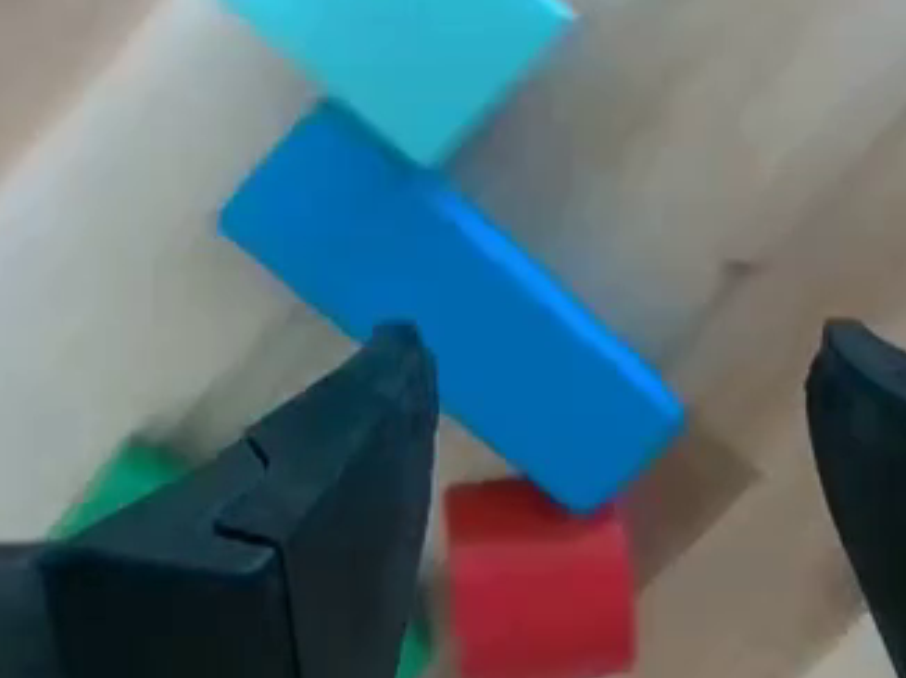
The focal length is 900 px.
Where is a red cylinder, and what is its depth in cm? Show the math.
Pixel: (537, 559)
Edges: (451, 591), (628, 571)
Span in pixels = √((628 - 451)² + (591 - 571)²) = 178 px
Actual span ≈ 2.9 cm
Depth = focal length × actual span / span in pixels = 900 × 2.9 / 178 = 14.7 cm
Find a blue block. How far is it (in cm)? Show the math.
Pixel: (346, 218)
Edges: (268, 156), (649, 458)
Span in pixels = √((649 - 268)² + (458 - 156)²) = 486 px
Actual span ≈ 7.3 cm
Depth = focal length × actual span / span in pixels = 900 × 7.3 / 486 = 13.5 cm
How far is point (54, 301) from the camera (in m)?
0.14
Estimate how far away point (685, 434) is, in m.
0.16
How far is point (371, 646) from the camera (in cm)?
7.8
